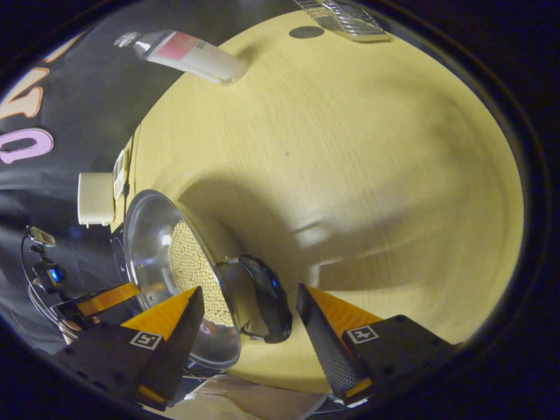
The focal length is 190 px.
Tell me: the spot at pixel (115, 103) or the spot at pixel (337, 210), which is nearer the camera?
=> The spot at pixel (337, 210).
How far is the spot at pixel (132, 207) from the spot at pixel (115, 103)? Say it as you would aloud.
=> Thirty-seven centimetres.
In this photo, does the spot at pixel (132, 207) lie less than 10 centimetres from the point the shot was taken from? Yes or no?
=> No.
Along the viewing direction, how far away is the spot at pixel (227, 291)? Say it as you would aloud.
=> Eleven centimetres.
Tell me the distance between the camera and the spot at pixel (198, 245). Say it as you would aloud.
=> Twenty-three centimetres.
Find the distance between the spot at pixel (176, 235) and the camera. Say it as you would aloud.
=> Twenty-six centimetres.
